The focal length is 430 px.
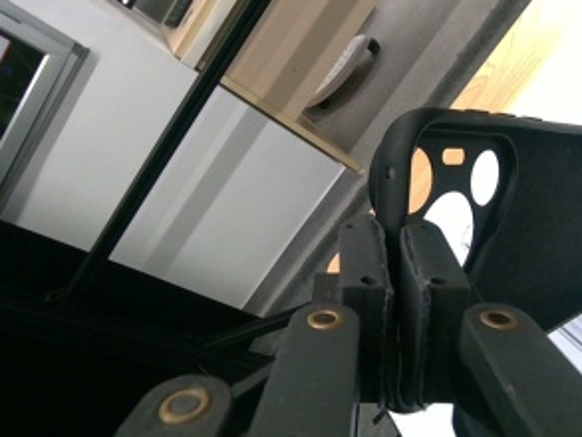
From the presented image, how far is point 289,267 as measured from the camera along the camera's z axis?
167.9 centimetres

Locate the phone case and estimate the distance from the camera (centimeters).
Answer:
(555, 217), 14.6 centimeters

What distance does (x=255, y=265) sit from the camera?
164.0 cm

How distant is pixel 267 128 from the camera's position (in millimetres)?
1393

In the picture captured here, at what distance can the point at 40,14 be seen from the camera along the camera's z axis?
1.10m

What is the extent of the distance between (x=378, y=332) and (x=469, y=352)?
0.71 inches

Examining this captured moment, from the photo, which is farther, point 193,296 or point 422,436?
point 193,296

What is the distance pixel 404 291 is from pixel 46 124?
1.33m

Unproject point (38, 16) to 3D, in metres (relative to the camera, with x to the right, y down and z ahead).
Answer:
(-0.590, -0.476, 1.100)

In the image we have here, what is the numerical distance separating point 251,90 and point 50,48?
51.5cm

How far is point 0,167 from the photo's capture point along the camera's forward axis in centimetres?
122.7

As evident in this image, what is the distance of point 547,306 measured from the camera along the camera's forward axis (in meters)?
0.15

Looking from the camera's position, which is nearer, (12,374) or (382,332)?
(382,332)

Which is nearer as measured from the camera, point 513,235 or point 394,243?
point 394,243

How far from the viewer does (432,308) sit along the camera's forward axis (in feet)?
0.25

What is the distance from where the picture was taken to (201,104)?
3.309ft

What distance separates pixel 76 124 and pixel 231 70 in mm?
445

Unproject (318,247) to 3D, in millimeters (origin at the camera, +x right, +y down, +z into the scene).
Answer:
(111, 110, 1644)
